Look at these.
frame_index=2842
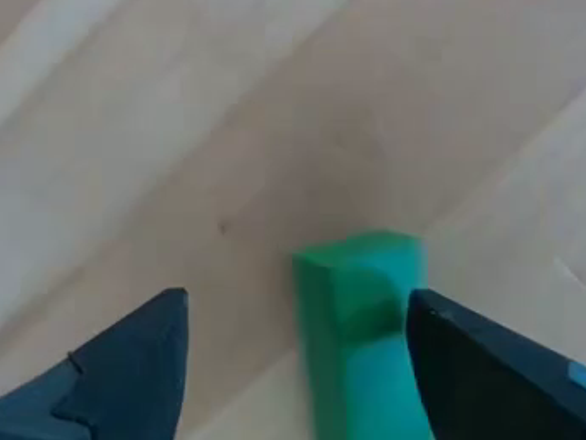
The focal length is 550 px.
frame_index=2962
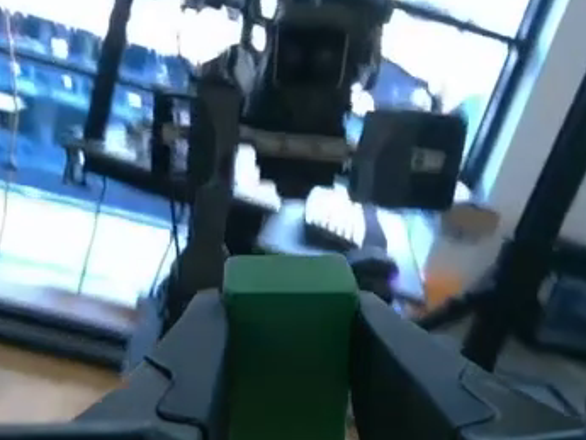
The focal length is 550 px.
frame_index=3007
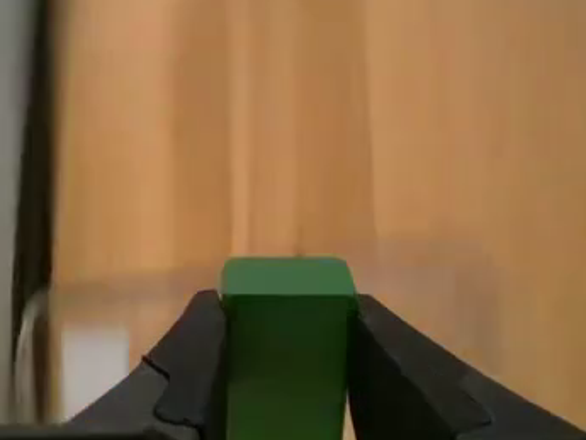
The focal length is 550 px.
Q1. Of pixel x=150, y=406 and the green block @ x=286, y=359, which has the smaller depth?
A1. pixel x=150, y=406

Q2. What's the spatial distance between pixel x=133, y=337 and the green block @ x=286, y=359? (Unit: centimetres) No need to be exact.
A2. ~33cm

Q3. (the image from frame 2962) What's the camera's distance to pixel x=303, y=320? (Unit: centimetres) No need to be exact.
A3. ~10cm

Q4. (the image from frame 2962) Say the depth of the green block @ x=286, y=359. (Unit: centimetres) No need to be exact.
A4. ~10cm

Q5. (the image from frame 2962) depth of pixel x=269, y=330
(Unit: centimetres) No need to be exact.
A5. ~10cm

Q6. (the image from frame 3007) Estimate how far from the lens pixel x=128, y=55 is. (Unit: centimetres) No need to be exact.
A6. ~47cm

